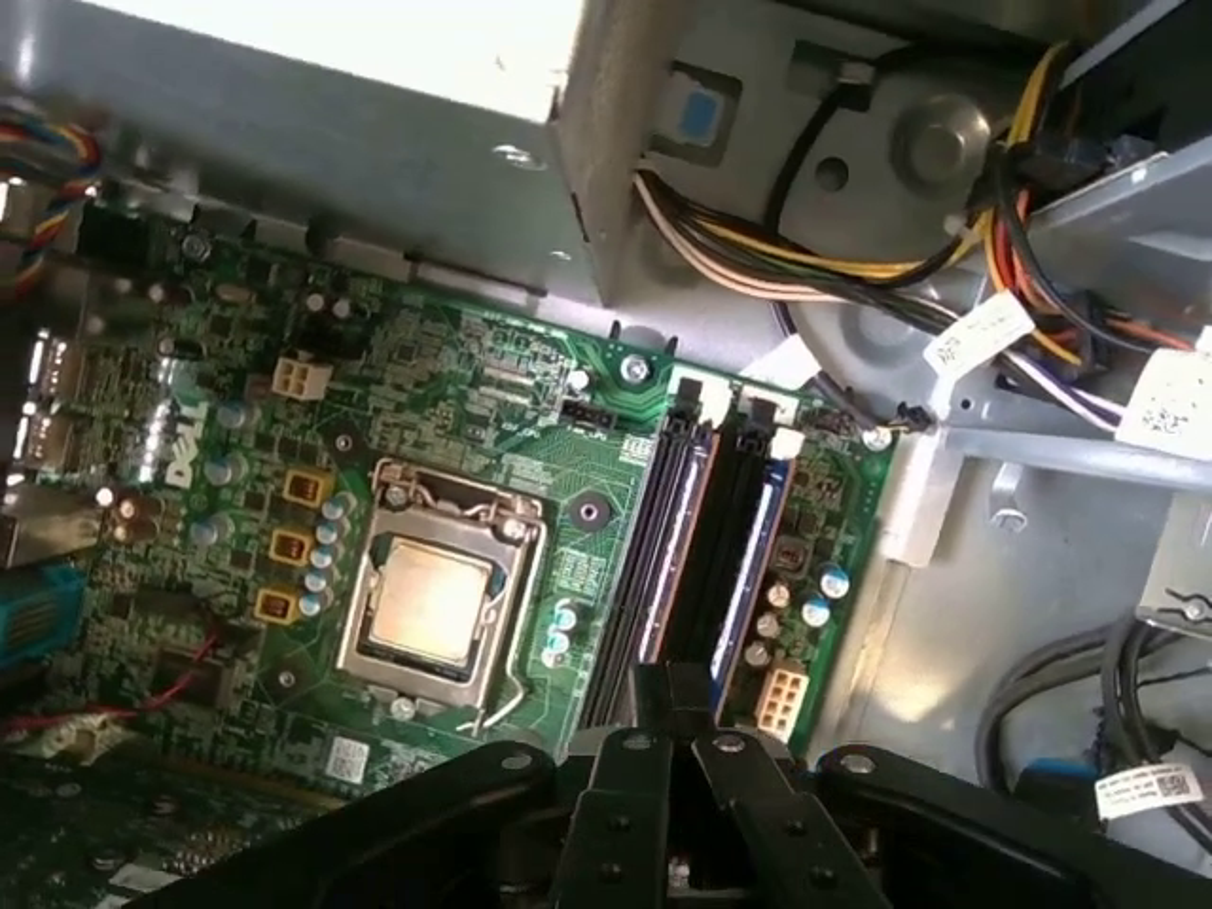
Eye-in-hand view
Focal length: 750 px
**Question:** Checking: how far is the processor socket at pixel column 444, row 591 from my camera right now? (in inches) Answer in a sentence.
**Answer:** From where the picture was taken, the processor socket at pixel column 444, row 591 is about 8.6 inches away.

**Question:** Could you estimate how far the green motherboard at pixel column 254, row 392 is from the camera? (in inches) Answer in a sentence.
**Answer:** The green motherboard at pixel column 254, row 392 sits 8.5 inches from the camera.

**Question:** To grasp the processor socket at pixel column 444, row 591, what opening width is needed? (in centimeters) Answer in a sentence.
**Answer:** The processor socket at pixel column 444, row 591 measures 5.1 centimeters across.

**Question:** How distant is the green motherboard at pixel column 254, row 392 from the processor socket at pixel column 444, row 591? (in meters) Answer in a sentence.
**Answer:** The actual distance between the processor socket at pixel column 444, row 591 and the green motherboard at pixel column 254, row 392 is close to 0.079 meters.

